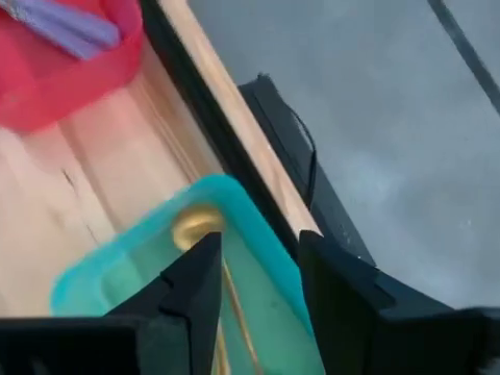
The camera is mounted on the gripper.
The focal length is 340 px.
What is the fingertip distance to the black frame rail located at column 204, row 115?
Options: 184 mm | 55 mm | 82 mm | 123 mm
184 mm
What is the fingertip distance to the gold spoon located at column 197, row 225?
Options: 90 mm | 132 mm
132 mm
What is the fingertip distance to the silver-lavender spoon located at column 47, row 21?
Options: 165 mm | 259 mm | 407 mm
259 mm
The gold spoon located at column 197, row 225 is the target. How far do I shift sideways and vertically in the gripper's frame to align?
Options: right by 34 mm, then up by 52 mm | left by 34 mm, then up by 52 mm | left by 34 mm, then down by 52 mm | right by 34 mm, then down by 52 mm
left by 34 mm, then down by 52 mm
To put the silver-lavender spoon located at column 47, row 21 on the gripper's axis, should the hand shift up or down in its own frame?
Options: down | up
up
